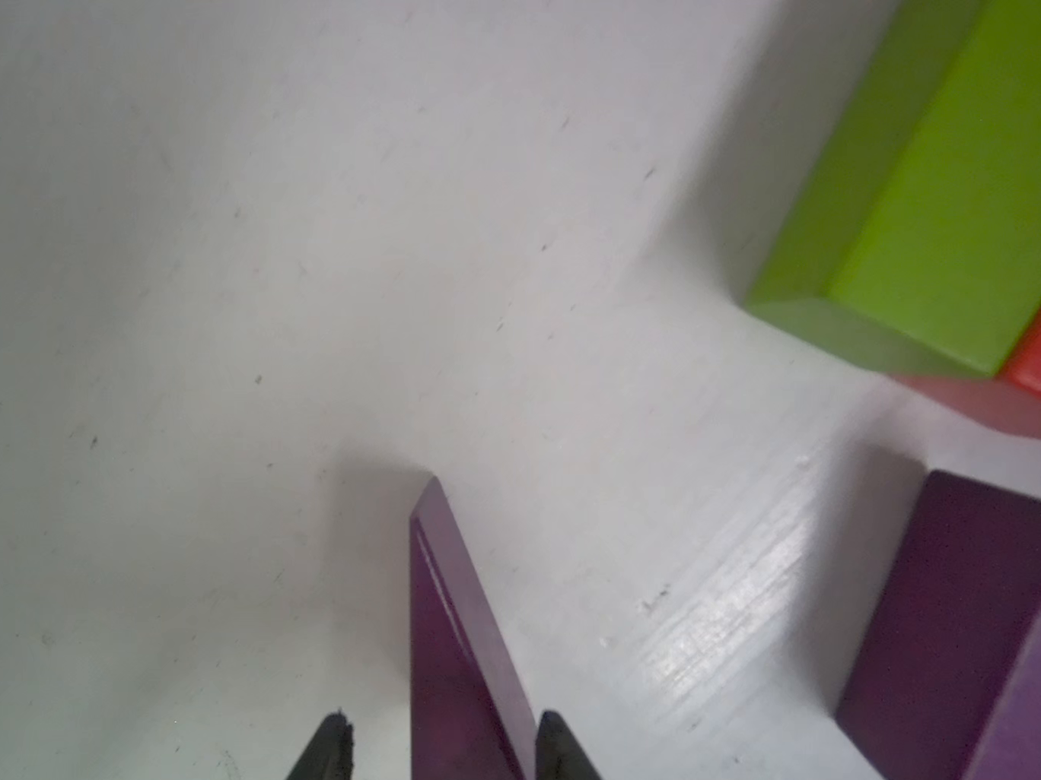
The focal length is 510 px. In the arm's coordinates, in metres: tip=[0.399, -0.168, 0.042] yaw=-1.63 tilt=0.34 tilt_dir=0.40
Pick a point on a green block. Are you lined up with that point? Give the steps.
Green block: at (1009, 103)
Going straight down, the gripper lands at: (449, 719)
Gap right in the image: about 0.079 m
Gap up in the image: about 0.098 m
Image right, in the arm's axes = (cos(yaw), sin(yaw)) = (cos(-1.63), sin(-1.63)) = (-0.059, -0.998)
Image up, in the arm's axes = (-sin(yaw), cos(yaw)) = (0.998, -0.059)
Move = gap right * image right + gap up * image up = 0.079 * (-0.059, -0.998) + 0.098 * (0.998, -0.059) = (0.093, -0.085) m
Goal = tip + move = (0.399, -0.168) + (0.093, -0.085) = (0.492, -0.253) m
Distance to move = sqrt(0.093^2 + (-0.085)^2) = 0.126 m
Lined up (within 0.02 m)? 0.126 >= 0.02, so no
